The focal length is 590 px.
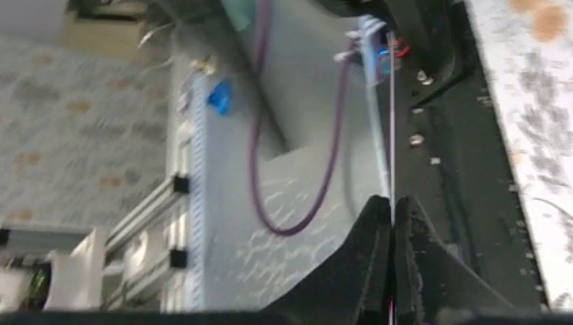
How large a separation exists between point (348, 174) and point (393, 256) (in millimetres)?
463

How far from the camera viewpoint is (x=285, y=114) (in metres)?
0.685

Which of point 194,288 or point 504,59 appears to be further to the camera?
point 194,288

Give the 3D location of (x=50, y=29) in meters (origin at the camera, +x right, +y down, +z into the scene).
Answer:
(-0.897, -0.522, 2.459)

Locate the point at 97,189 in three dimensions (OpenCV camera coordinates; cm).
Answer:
(-65.7, 9.2, 225.6)

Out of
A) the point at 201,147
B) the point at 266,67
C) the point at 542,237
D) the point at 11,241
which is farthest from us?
the point at 11,241

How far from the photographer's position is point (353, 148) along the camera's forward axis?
1.848 feet

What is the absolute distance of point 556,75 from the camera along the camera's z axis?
0.384m

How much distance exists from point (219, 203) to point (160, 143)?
1702 mm

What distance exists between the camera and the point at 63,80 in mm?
2399

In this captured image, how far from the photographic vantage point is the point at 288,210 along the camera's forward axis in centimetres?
63.6

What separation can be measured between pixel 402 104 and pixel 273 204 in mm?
213

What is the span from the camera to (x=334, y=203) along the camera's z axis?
0.571 meters

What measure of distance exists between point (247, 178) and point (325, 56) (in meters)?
0.181

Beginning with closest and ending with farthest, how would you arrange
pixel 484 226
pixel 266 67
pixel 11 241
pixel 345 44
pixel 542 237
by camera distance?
pixel 542 237 → pixel 484 226 → pixel 345 44 → pixel 266 67 → pixel 11 241

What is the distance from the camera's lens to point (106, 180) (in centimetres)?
228.4

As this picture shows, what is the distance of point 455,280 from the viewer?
8.6 cm

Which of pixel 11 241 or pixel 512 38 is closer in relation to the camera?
pixel 512 38

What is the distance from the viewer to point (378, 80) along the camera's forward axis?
553mm

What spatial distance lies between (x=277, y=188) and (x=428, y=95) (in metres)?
0.235

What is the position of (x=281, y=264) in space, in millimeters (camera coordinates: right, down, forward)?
(-2, 105, 625)

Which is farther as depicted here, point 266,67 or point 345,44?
point 266,67

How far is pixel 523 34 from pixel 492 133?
0.260ft
